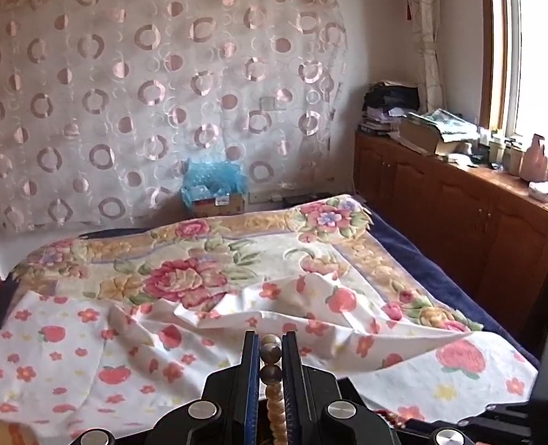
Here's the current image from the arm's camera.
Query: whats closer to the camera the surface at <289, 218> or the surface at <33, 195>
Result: the surface at <289, 218>
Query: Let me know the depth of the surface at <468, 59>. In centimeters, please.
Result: approximately 168 cm
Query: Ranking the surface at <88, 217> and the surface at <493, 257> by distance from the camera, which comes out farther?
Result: the surface at <88, 217>
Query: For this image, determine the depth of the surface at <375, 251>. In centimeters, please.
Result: approximately 124 cm
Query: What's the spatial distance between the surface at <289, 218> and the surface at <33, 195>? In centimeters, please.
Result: approximately 151 cm
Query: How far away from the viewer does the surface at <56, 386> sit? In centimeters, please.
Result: approximately 60 cm
